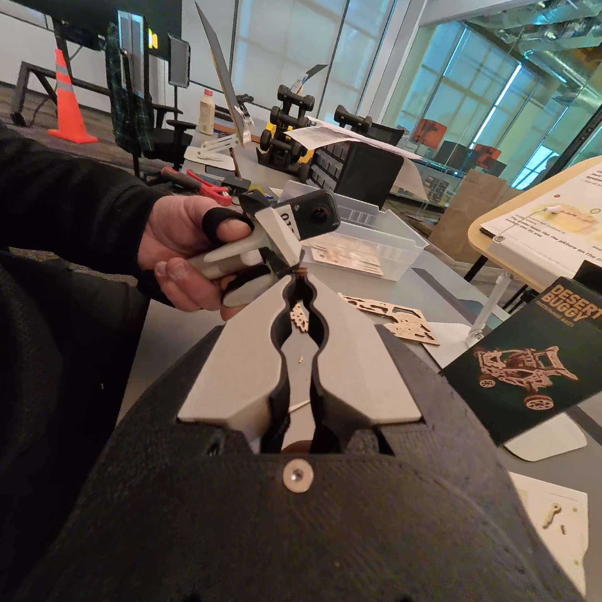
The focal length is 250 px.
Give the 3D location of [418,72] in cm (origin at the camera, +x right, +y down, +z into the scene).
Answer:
(192.3, -375.2, 414.8)

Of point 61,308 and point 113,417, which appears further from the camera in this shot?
point 61,308

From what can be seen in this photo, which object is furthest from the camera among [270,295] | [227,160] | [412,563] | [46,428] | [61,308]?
[227,160]

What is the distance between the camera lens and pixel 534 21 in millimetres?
3226

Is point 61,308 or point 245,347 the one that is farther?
point 61,308

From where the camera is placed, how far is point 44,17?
9.726 ft

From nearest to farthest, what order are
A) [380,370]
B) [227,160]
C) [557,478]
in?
[380,370], [557,478], [227,160]

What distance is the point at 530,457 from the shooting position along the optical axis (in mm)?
290

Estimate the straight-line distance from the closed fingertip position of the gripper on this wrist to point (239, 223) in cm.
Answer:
6.5

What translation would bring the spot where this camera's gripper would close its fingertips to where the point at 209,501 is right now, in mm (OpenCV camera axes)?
(-17, 51, -107)

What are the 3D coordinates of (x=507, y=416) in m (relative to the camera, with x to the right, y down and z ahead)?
(0.215, 0.120, 0.263)

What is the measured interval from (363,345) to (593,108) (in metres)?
6.126

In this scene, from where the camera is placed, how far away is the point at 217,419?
0.063 meters

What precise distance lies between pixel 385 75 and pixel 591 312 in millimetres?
5633

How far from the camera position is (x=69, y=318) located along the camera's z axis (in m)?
0.237

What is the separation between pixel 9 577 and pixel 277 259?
0.757 ft

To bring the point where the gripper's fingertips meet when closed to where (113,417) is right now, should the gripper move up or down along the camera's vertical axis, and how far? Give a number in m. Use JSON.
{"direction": "down", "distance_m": 0.109}

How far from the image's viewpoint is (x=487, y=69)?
167.22 inches

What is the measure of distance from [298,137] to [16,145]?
0.627m

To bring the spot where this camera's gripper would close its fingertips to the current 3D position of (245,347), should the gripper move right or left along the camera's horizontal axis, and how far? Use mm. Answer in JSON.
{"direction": "left", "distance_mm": 19}

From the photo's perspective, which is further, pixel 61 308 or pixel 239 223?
pixel 61 308

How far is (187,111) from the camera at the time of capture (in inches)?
151.57

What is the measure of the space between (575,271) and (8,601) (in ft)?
1.685

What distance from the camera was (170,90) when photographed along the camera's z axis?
12.099ft

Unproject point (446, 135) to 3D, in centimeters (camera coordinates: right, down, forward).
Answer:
(274.0, -310.5, 474.2)

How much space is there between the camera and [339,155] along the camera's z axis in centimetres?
70.0

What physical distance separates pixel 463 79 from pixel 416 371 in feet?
20.593
